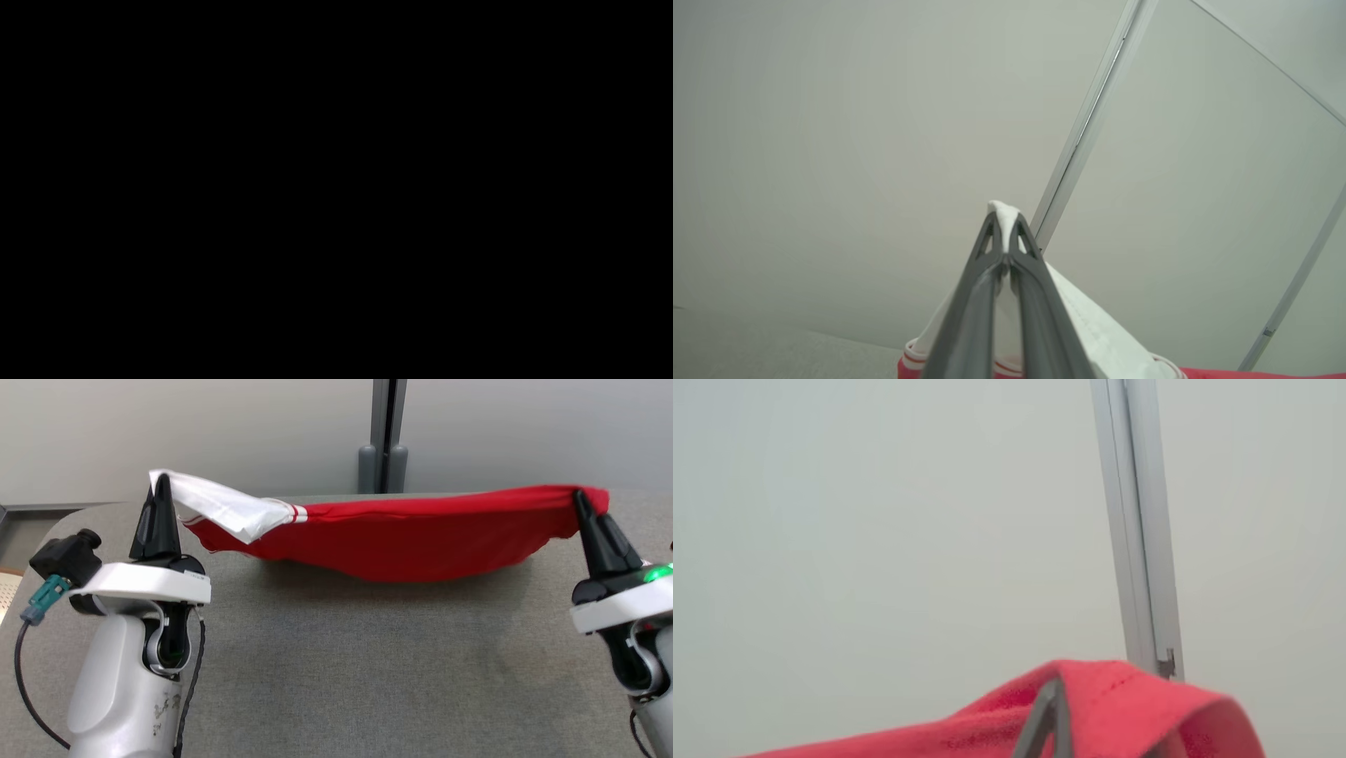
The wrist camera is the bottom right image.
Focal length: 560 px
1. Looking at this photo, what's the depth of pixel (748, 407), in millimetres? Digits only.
849
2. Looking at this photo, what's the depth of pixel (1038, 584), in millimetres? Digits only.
700
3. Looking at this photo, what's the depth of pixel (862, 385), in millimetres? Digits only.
761
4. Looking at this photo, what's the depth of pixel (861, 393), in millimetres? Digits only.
765
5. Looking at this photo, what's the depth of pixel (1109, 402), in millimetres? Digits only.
630
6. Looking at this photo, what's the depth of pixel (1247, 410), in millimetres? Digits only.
567
